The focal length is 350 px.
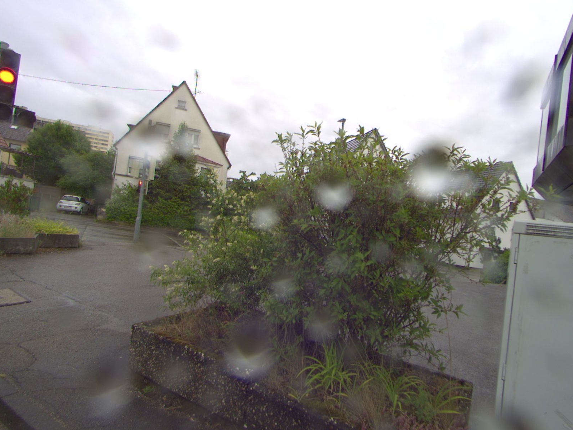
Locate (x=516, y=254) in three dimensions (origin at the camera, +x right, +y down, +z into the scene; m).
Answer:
(1.15, 0.19, 1.73)

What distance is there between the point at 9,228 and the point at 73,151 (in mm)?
35339

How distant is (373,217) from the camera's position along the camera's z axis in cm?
215

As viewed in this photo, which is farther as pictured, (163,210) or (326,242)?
(163,210)

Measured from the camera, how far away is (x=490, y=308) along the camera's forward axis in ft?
23.0

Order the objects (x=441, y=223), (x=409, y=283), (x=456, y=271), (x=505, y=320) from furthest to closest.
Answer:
(x=505, y=320) > (x=409, y=283) > (x=441, y=223) > (x=456, y=271)

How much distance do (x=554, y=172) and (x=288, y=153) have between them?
1034 cm

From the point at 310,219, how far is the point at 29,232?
7716mm

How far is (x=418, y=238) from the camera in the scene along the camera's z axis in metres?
2.37

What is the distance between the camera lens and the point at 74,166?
3105cm

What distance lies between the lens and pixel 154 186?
82.0 feet

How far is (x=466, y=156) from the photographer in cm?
269

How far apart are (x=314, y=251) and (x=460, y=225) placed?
107 cm

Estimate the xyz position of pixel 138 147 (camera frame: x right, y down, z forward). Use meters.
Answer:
(-11.12, -4.88, 27.04)

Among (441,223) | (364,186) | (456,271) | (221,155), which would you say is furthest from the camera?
(221,155)

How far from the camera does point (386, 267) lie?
220 centimetres

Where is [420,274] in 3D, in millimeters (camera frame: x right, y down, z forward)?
(893, 381, 2312)

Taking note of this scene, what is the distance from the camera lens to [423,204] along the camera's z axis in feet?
8.25

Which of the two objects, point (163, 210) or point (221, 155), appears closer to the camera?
point (163, 210)

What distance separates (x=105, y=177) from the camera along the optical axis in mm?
29859

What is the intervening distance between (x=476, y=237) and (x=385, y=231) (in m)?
0.61

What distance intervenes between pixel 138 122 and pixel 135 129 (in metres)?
0.59

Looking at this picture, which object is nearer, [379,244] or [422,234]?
[379,244]
